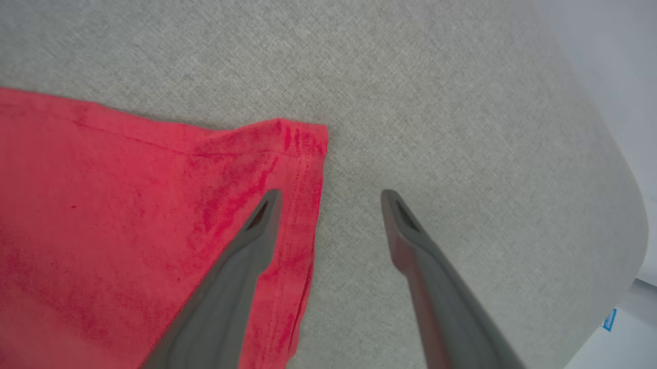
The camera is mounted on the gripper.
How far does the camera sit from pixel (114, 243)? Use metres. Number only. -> 0.141
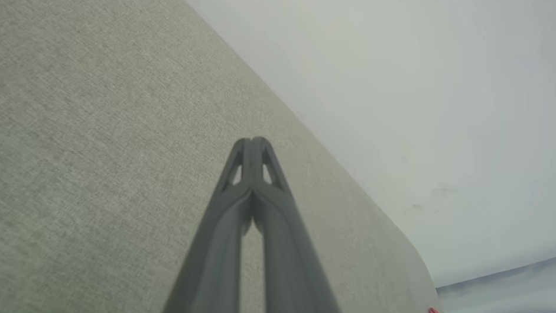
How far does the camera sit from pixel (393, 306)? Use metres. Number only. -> 0.409
